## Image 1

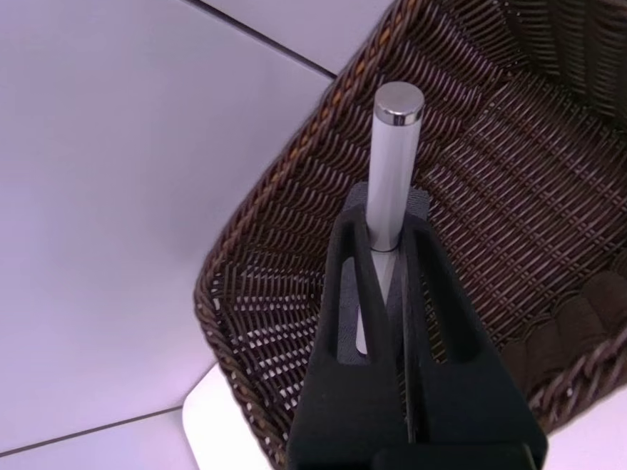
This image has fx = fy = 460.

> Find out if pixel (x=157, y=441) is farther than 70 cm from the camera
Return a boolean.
False
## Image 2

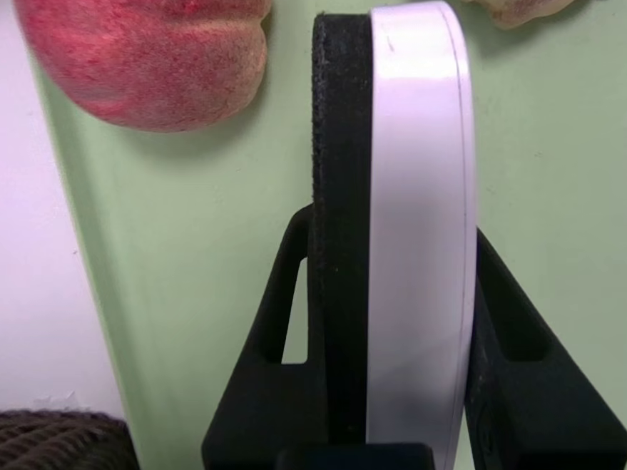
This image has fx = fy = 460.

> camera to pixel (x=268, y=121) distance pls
18.6 cm.
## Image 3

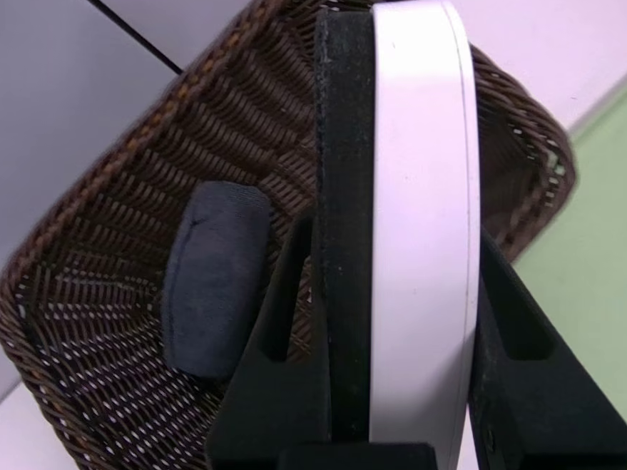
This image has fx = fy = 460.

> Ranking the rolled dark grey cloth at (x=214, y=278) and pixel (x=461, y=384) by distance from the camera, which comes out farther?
The rolled dark grey cloth at (x=214, y=278).
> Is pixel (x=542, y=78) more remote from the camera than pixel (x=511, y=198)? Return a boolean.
True
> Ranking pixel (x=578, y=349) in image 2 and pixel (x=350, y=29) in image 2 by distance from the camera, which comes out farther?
Pixel (x=578, y=349) in image 2.
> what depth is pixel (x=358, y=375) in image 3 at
7.9 cm.
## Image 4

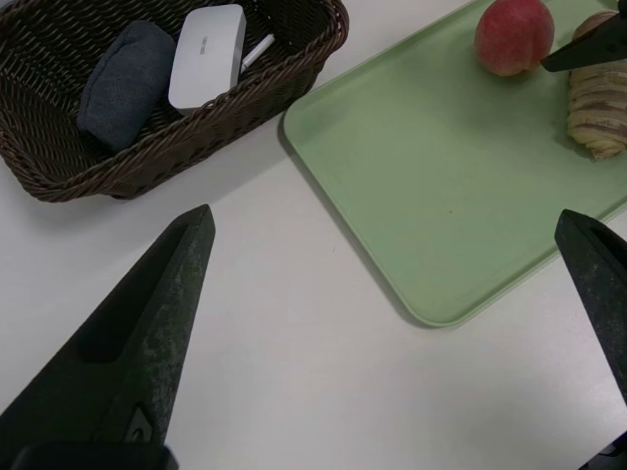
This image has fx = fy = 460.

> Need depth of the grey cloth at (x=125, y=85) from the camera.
43.8 cm.
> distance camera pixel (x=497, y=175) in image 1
28.8 cm.
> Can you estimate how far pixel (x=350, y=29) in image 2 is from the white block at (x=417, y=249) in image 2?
4.1 cm.
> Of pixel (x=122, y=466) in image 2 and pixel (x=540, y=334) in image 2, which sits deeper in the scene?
Pixel (x=122, y=466) in image 2.
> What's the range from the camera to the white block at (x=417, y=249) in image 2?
8.1 cm.
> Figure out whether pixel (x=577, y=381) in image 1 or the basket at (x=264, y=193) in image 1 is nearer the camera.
Pixel (x=577, y=381) in image 1.
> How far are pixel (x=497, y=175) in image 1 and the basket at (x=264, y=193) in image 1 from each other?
14.9 cm.
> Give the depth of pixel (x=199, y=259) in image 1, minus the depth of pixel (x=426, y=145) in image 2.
25.8 cm.
